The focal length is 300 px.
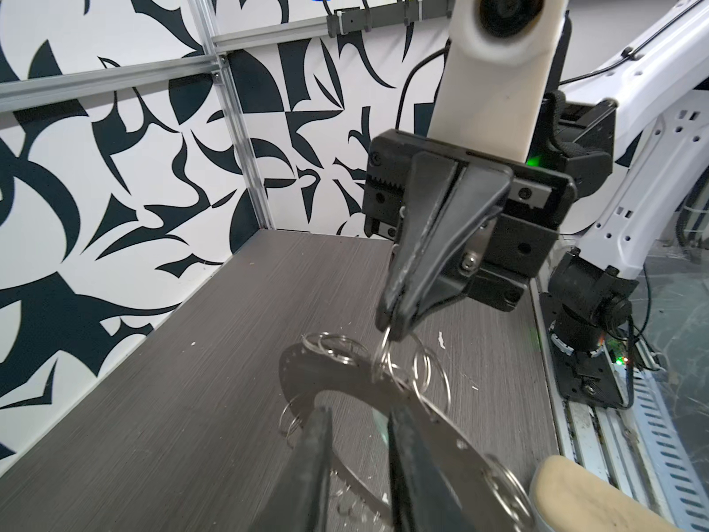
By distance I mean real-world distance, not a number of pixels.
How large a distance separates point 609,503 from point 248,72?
3.047 ft

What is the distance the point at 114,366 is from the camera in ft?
1.893

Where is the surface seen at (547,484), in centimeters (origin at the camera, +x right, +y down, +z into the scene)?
(19.3, 20.4, 30.3)

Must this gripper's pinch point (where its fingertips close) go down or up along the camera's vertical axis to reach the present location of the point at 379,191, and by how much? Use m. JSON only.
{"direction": "up", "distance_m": 0.088}

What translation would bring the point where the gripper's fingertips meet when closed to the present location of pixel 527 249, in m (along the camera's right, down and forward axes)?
(0.089, -0.055, 0.057)

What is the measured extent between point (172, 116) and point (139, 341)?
0.448 metres

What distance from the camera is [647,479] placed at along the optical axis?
33.0 centimetres

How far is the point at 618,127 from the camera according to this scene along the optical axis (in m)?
0.237

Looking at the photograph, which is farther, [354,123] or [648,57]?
[354,123]

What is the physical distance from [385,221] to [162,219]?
2.100ft

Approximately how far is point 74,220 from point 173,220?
183 mm

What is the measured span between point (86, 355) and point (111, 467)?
0.217 m

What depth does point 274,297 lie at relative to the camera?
650mm

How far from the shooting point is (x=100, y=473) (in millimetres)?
413

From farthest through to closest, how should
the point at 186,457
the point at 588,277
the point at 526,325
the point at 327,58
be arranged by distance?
the point at 327,58, the point at 526,325, the point at 186,457, the point at 588,277

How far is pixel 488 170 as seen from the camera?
5.12 inches

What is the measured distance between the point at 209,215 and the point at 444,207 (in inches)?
30.10

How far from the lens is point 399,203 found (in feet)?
0.561

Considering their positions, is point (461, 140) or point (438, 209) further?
point (461, 140)

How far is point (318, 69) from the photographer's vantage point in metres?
0.661

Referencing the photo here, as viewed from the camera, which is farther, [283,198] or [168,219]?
[283,198]

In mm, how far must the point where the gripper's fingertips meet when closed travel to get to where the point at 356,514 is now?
323

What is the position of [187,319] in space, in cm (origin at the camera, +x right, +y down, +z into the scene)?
(-34.8, 10.4, 62.9)

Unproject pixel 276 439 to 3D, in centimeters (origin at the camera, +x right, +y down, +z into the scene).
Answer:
(-10.6, 22.0, 41.6)

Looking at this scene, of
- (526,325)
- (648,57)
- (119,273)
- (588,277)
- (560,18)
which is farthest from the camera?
(119,273)

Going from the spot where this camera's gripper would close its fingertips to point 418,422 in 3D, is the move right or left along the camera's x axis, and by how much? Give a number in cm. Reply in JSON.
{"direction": "right", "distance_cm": 3.0}

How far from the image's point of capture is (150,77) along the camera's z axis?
56.1 cm
